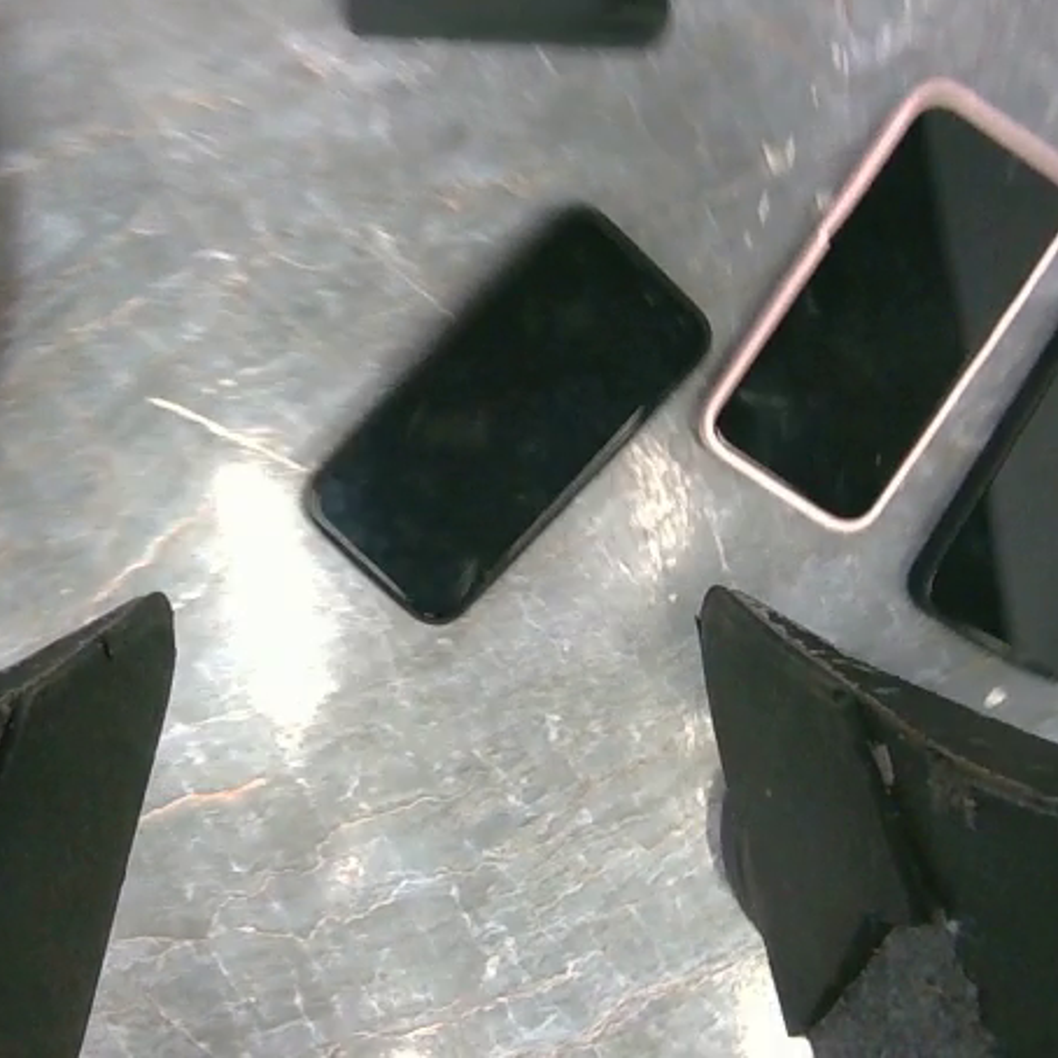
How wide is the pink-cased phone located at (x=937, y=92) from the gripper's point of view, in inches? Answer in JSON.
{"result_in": 3.1}
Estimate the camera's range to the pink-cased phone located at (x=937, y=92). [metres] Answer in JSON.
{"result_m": 0.318}
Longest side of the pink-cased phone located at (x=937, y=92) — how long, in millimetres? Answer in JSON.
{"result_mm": 156}
